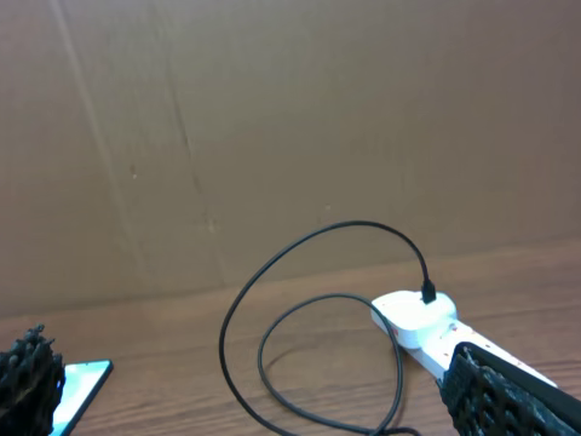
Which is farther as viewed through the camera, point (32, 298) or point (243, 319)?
point (32, 298)

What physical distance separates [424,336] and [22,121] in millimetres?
652

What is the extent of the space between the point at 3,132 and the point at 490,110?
2.448 ft

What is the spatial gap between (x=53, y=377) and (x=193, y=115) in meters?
0.539

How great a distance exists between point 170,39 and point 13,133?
306 mm

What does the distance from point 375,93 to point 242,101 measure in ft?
0.624

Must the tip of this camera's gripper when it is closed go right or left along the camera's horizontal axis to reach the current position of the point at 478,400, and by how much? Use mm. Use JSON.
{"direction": "right", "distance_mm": 48}

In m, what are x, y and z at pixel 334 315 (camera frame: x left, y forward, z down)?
(-0.058, 0.535, 0.131)

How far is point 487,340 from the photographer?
1.335 ft

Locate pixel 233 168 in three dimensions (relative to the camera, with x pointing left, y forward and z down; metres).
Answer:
(0.090, 0.607, -0.076)

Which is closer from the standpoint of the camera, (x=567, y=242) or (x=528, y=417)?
(x=528, y=417)

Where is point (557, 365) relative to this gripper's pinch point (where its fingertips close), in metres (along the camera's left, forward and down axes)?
(-0.259, 0.295, 0.104)

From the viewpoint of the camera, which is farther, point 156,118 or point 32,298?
point 32,298

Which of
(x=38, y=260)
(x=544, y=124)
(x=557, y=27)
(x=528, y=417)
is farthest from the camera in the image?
(x=38, y=260)

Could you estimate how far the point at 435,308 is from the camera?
0.417 metres

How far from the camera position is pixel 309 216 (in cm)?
62.9

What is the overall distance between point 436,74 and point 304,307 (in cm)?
37.1

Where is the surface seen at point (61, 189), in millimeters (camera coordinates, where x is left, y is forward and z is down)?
(385, 628, -48)

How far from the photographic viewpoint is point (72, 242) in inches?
26.03

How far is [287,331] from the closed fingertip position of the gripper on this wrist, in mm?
440

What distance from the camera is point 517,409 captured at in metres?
0.076

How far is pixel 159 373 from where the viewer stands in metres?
0.479

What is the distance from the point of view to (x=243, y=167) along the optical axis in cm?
60.6

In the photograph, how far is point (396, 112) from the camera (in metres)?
0.572

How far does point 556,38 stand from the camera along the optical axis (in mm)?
534

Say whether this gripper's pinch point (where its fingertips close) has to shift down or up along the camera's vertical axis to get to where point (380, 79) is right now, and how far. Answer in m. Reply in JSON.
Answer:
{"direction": "up", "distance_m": 0.228}

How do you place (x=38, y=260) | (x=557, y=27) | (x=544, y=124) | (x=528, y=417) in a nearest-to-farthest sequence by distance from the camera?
(x=528, y=417)
(x=557, y=27)
(x=544, y=124)
(x=38, y=260)
